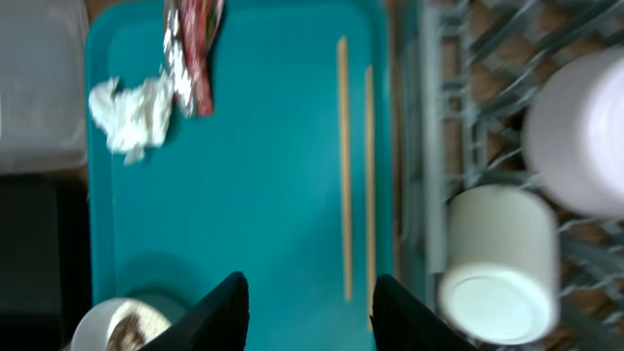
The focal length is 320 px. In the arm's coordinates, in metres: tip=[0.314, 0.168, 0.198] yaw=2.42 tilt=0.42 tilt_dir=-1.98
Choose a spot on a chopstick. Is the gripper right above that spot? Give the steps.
Chopstick: pixel (343, 69)
Spot straight below the gripper: (340, 205)
Error right in the picture ≈ 0.002 m
Error up in the picture ≈ 0.125 m
Picture right, in the arm's axes = (cos(yaw), sin(yaw)) = (cos(2.42), sin(2.42)) = (-0.751, 0.661)
Picture up, in the arm's axes = (-sin(yaw), cos(yaw)) = (-0.661, -0.751)
Move = error right × picture right + error up × picture up = 0.002 × (-0.751, 0.661) + 0.125 × (-0.661, -0.751) = (-0.084, -0.093) m
Goal = tip + move = (0.314, 0.168) + (-0.084, -0.093) = (0.230, 0.075) m
Distance to move = √((-0.084)² + (-0.093)²) = 0.125 m
Lined up (within 0.02 m)? 0.125 ≥ 0.02, so no
